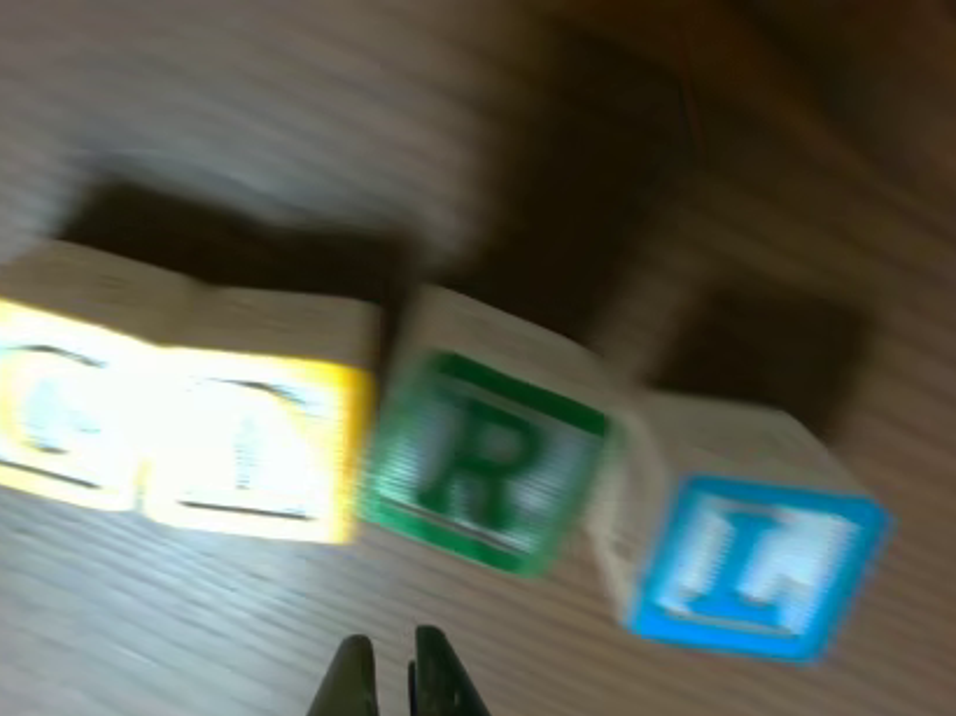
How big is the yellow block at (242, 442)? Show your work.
Actual span ≈ 2.8 cm
Edge pixels: (159, 432), (358, 457)
Span in pixels = √((358 - 159)² + (457 - 432)²) = 201 px
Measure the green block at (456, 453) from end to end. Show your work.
Actual span ≈ 3.2 cm
Edge pixels: (381, 424), (580, 503)
Span in pixels = √((580 - 381)² + (503 - 424)²) = 214 px
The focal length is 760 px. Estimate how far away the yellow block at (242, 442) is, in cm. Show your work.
Distance = focal length · actual span / span in pixels = 760 · 2.8 / 201 = 10.6 cm
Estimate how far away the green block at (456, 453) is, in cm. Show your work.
Distance = focal length · actual span / span in pixels = 760 · 3.2 / 214 = 11.4 cm
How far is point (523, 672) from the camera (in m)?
0.16
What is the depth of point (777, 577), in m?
0.11
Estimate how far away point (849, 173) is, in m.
0.12
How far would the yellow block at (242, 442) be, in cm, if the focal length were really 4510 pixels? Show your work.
Distance = focal length · actual span / span in pixels = 4510 · 2.8 / 201 = 62.8 cm
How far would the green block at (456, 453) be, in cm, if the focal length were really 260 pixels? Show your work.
Distance = focal length · actual span / span in pixels = 260 · 3.2 / 214 = 3.9 cm
